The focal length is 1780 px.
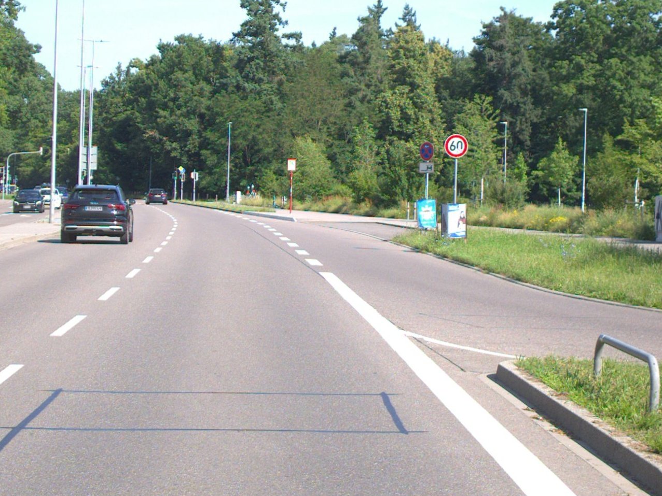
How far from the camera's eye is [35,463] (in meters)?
9.91

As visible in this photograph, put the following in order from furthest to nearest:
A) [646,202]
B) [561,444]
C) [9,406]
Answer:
[646,202] → [9,406] → [561,444]

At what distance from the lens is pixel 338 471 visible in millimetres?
9771

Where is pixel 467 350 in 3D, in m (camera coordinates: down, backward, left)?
(0.98, -17.14, -1.31)

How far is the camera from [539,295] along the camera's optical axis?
27.6 metres

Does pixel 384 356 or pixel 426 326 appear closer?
pixel 384 356

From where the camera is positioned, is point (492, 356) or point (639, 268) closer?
point (492, 356)

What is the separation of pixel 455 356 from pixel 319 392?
3.24 meters

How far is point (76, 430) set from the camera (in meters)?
11.1

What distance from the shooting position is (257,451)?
10.5 meters

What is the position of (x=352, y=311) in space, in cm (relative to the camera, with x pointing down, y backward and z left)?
(78, -2215, -26)

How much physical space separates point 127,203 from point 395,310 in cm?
2401

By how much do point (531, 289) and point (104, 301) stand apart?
8.57m

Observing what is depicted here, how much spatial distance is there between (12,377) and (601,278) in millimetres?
16766

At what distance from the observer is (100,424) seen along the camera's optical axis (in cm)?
1153

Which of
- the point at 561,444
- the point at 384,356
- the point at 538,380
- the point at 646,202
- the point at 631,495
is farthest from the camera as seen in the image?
the point at 646,202

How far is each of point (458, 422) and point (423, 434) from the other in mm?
526

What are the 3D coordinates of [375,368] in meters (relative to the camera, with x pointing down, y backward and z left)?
(1.03, -15.30, -0.38)

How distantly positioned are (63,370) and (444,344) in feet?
15.2

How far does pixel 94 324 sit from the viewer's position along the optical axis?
19427mm

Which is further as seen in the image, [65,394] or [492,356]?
[492,356]

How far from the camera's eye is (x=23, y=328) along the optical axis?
60.8 ft

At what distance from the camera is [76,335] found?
59.1 feet
